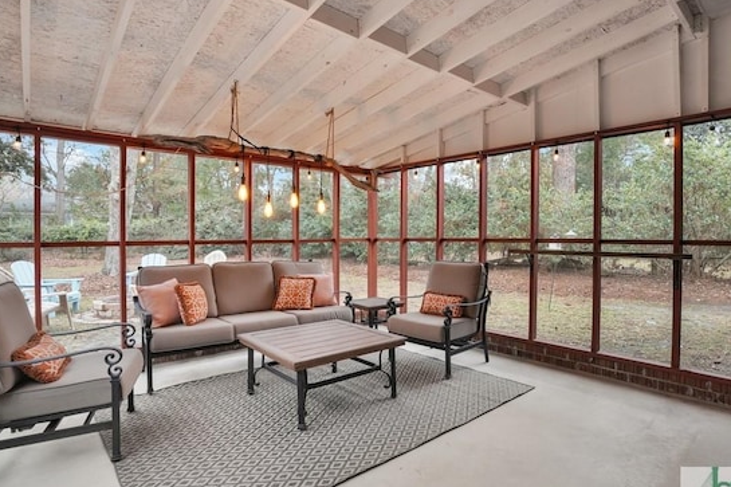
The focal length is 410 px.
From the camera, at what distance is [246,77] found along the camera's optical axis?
3.87 m

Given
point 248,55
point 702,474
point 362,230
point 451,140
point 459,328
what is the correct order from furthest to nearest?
point 362,230, point 451,140, point 459,328, point 248,55, point 702,474

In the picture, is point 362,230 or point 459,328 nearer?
point 459,328

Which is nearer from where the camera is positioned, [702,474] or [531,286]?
[702,474]

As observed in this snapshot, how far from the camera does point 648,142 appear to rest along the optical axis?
3988 millimetres

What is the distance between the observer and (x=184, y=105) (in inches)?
181

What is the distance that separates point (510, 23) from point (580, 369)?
360cm

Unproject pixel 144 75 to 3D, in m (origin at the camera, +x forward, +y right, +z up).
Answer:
(4.00, -2.09, 1.59)

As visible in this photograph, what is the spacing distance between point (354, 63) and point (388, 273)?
3652 millimetres

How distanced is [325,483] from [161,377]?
2.65 m

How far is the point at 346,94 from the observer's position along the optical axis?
438 cm

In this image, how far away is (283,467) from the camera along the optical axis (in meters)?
2.65

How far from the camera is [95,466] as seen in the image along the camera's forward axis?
2.76 meters

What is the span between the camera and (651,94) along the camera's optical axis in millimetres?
3861

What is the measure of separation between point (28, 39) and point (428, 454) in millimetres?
4145

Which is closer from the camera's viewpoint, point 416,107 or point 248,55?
point 248,55

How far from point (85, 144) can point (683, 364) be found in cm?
670

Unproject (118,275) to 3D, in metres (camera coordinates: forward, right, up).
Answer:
(5.01, -2.89, -0.38)

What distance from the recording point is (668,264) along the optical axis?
151 inches

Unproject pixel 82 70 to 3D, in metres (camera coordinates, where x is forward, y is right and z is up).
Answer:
(3.84, -2.54, 1.56)

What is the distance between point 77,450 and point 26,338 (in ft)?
2.82

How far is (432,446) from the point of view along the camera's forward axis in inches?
113

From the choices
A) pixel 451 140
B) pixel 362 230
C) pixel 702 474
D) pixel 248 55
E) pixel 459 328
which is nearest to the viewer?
pixel 702 474
